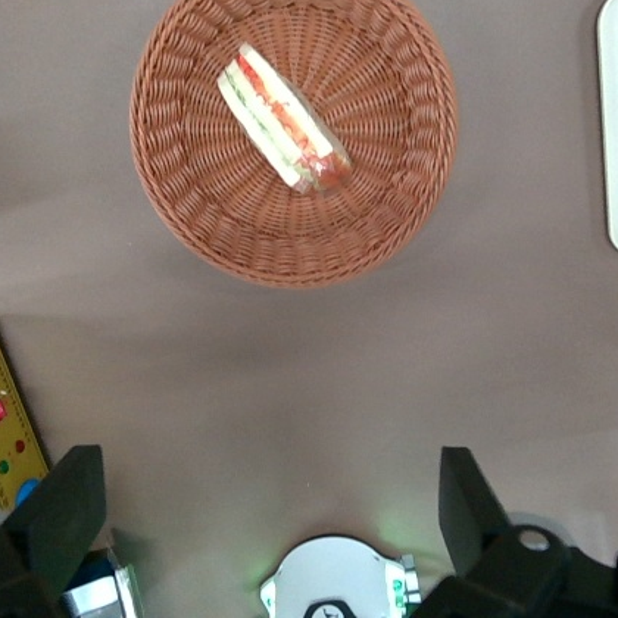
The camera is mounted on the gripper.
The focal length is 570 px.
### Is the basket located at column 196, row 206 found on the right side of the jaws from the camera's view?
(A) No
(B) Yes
(A)

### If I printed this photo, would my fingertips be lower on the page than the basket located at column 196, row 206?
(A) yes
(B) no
(A)

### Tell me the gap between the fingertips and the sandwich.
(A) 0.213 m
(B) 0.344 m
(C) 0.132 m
(B)

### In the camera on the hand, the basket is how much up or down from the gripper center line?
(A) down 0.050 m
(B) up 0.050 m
(B)

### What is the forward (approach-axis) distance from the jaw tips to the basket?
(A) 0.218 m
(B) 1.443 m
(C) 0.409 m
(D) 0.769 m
(C)

